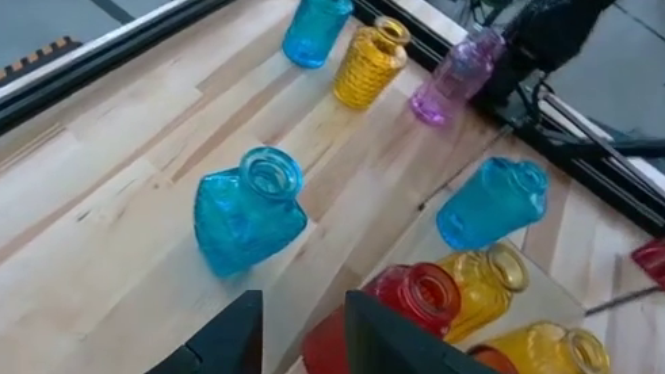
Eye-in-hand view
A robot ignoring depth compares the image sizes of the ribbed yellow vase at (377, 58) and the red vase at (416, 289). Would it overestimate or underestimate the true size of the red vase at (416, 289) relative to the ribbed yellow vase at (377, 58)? Overestimate
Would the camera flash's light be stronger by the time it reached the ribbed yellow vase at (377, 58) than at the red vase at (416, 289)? No
